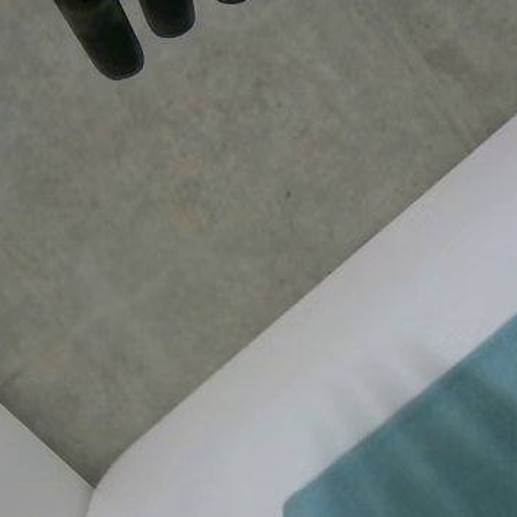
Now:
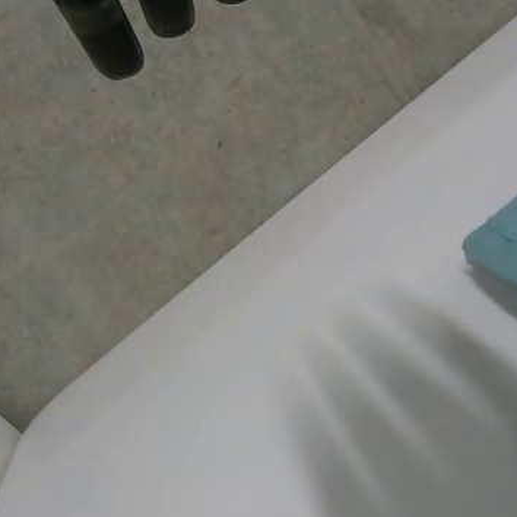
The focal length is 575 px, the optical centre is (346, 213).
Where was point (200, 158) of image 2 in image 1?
[269, 208]
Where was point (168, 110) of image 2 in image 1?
[238, 161]
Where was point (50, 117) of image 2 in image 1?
[125, 172]
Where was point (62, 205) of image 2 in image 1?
[135, 257]
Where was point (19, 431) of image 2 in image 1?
[92, 486]
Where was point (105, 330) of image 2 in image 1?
[175, 383]
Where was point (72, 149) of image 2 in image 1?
[145, 203]
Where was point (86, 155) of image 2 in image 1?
[159, 208]
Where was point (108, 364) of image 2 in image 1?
[179, 418]
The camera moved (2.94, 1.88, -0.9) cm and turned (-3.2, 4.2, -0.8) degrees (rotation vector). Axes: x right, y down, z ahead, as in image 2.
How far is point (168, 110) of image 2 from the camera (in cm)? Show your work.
In image 1: (238, 161)
Lens distortion: small
Corrected for the turn = (238, 161) rotated by (3.2, -4.2, 0.8) degrees = (194, 125)
Shift in x = 194 - 168 = 26 px
Pixels from centre = 194 - 346 = -152 px
Depth = (focal length * move right - pixels from centre * move ahead) / shift = (575 * 2.94 - (-152) * (-0.9)) / 26 = (1690.5 - 136.8) / 26 = 1553.7 / 26 = 59.8 cm
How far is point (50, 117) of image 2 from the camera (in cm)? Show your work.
In image 1: (125, 172)
Lens distortion: small
Corrected for the turn = (125, 172) rotated by (3.2, -4.2, 0.8) degrees = (75, 134)
Shift in x = 75 - 50 = 25 px
Pixels from centre = 75 - 346 = -271 px
Depth = (focal length * move right - pixels from centre * move ahead) / shift = (575 * 2.94 - (-271) * (-0.9)) / 25 = (1690.5 - 243.9) / 25 = 1446.6 / 25 = 57.9 cm
